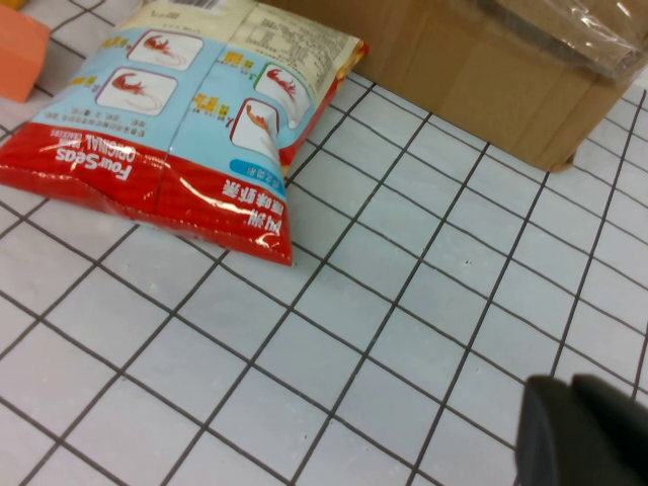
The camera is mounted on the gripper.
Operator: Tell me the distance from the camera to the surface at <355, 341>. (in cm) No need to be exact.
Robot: 33
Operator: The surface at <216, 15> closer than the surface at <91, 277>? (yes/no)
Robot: No
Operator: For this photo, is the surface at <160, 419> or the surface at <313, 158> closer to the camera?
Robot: surface at <160, 419>
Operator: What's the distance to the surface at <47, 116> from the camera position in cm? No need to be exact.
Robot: 31
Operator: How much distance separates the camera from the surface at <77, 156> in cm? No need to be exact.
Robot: 30
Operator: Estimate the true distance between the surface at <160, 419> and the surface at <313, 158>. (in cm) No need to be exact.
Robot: 19
